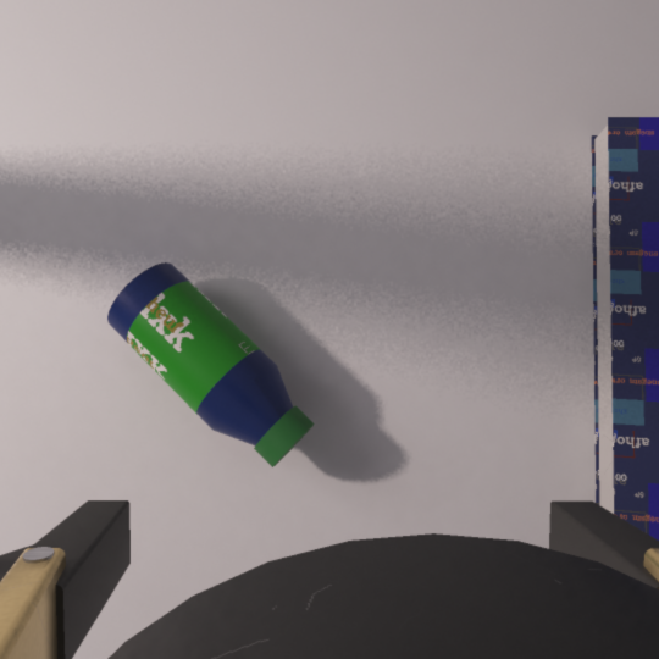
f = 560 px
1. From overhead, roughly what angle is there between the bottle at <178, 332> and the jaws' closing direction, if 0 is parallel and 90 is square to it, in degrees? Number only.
44
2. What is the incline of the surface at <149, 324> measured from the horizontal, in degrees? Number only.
13
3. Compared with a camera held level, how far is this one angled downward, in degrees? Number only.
81
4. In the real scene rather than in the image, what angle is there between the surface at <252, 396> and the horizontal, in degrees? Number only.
28
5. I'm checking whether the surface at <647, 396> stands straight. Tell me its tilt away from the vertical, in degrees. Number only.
90
